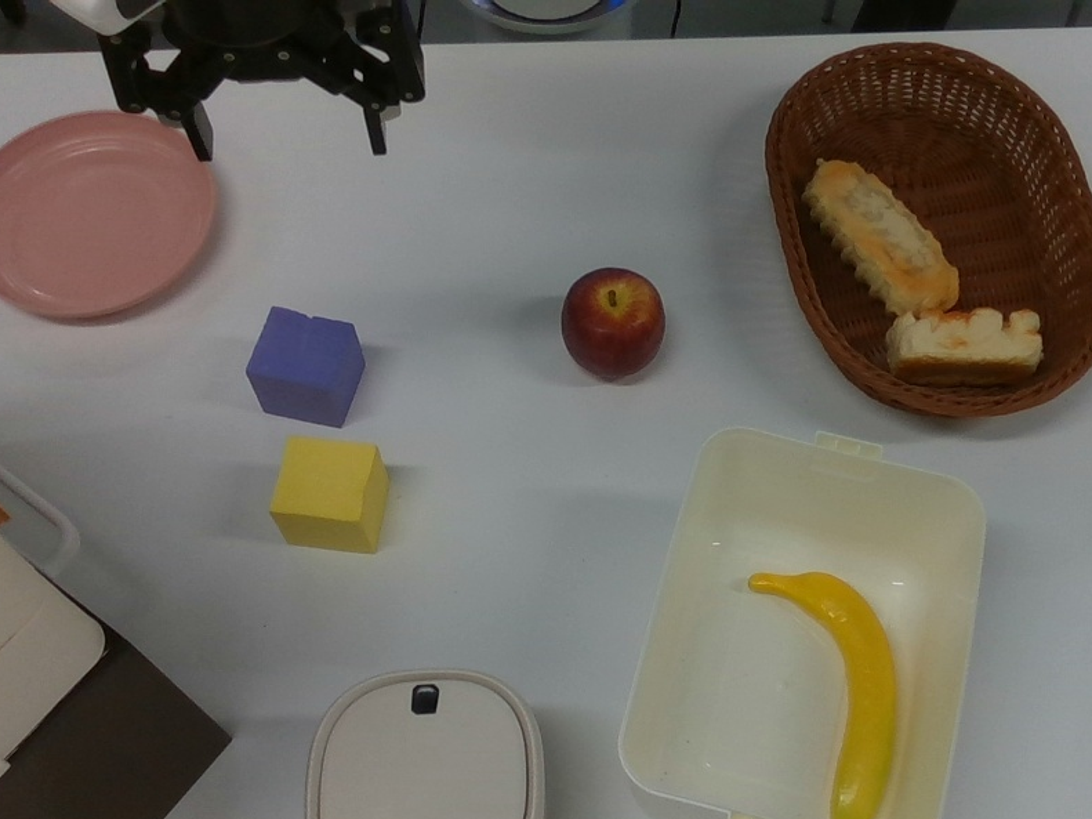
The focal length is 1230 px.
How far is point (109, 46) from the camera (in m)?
0.58
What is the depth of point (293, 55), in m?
0.59
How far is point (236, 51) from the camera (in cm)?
58.6
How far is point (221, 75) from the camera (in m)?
0.60
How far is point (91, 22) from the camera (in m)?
0.47
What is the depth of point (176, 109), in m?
0.62
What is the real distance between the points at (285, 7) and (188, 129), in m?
0.13
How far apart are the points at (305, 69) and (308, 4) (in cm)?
4.6
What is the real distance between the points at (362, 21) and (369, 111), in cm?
5.7
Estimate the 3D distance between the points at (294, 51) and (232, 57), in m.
0.03
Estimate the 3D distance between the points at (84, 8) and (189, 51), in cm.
12.6
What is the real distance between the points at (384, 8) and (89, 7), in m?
0.15
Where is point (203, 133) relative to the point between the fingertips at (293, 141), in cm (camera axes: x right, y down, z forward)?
-4.2, 0.1, -1.9
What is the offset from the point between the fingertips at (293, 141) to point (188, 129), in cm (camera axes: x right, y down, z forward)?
-4.5, 0.3, -3.3
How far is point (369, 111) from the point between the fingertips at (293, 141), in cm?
6.2
